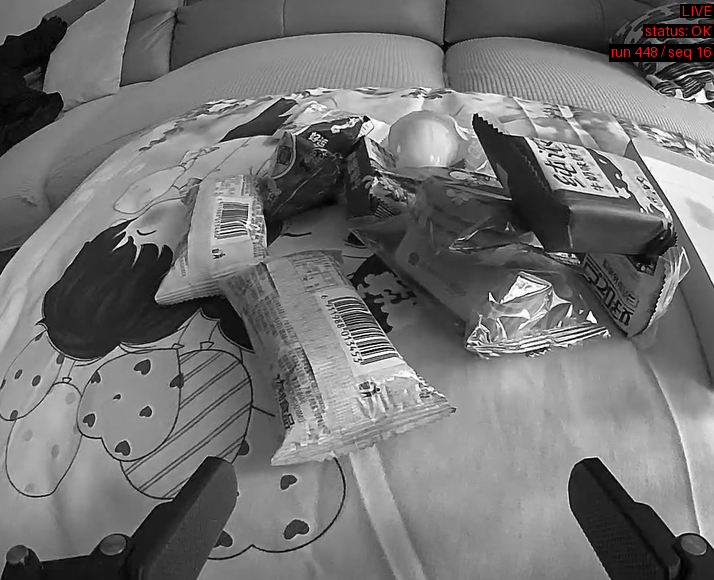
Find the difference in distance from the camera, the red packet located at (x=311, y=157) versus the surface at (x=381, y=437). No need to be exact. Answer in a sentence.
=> From the camera, the red packet located at (x=311, y=157) is more distant than the surface at (x=381, y=437) by 9 centimetres.
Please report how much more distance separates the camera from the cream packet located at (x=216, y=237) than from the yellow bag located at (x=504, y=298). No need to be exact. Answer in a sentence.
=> The cream packet located at (x=216, y=237) is more remote from the camera than the yellow bag located at (x=504, y=298) by 6 centimetres.
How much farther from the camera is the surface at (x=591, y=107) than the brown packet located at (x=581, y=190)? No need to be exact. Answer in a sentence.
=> The surface at (x=591, y=107) is farther from the camera than the brown packet located at (x=581, y=190) by 30 centimetres.
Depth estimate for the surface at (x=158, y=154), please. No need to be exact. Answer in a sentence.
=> The range from the camera to the surface at (x=158, y=154) is 35 centimetres.
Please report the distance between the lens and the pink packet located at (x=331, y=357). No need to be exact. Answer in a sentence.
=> The pink packet located at (x=331, y=357) is at a depth of 13 centimetres.
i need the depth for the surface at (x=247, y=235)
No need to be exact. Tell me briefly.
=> The surface at (x=247, y=235) is at a depth of 20 centimetres.
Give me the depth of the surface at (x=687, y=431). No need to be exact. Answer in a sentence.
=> Relative to the camera, the surface at (x=687, y=431) sits at a depth of 12 centimetres.
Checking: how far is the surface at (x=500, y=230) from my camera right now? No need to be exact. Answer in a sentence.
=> The z-distance from the camera to the surface at (x=500, y=230) is 13 centimetres.
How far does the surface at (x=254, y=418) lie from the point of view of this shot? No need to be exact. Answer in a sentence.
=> From the look of it, the surface at (x=254, y=418) is 15 centimetres from the camera.
